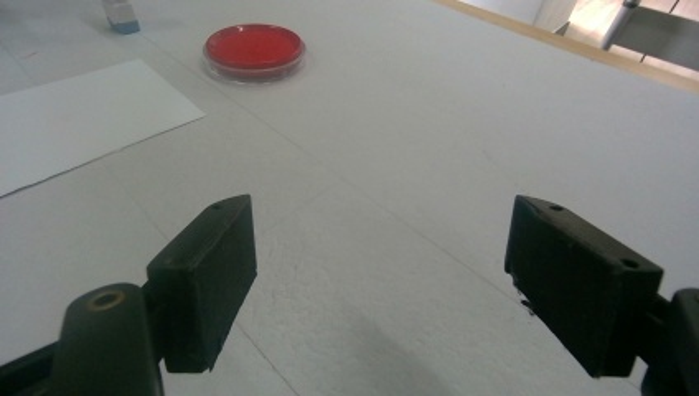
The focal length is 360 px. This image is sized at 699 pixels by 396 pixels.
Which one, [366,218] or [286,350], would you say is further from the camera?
[366,218]

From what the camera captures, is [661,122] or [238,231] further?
[661,122]

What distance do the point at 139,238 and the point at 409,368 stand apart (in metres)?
0.134

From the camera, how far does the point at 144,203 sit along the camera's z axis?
0.596 feet

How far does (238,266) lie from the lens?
0.279 feet

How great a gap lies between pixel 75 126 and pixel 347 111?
172 millimetres

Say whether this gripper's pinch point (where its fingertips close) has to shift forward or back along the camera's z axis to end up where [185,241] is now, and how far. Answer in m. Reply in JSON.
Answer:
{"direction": "back", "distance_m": 0.040}

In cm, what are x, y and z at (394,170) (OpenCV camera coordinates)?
(2.7, -1.6, 21.3)

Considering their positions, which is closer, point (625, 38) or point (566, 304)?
point (566, 304)

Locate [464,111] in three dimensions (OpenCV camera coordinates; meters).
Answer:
(0.085, -0.063, 0.263)

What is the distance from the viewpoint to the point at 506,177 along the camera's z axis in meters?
0.217

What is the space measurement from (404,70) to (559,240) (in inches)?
9.84

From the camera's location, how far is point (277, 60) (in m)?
0.269

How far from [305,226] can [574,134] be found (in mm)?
205

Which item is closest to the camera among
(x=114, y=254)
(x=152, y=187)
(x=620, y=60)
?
(x=114, y=254)

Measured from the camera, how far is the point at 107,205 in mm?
179

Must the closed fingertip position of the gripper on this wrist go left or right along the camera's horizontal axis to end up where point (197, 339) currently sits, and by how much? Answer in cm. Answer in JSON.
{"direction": "left", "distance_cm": 3.7}

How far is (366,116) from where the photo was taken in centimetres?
25.0

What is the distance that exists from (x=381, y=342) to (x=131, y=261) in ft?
0.377

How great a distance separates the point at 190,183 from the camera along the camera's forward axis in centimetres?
19.4

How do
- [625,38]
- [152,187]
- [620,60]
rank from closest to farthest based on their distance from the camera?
[152,187], [620,60], [625,38]

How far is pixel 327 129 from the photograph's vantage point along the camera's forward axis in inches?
9.32

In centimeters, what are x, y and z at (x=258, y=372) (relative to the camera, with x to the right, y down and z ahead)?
(-3.3, 6.4, 13.2)

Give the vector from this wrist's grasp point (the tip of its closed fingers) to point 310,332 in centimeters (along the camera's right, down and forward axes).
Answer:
(-2.4, 4.7, 3.1)

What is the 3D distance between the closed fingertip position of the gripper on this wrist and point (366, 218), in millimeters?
74

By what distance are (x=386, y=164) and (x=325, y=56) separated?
0.465 ft

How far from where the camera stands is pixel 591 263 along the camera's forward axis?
69 mm
